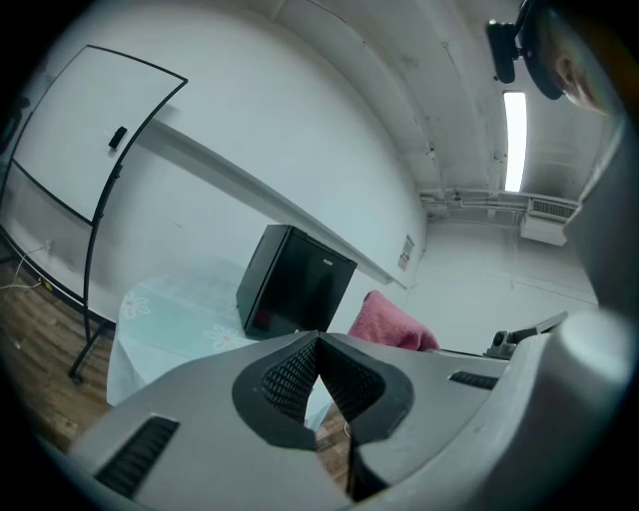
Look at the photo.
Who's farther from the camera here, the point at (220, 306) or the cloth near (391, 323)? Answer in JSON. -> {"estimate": "point at (220, 306)"}
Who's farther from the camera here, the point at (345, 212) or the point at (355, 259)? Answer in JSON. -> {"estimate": "point at (355, 259)"}
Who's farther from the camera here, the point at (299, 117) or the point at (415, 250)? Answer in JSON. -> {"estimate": "point at (415, 250)"}
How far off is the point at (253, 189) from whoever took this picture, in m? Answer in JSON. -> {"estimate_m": 0.966}
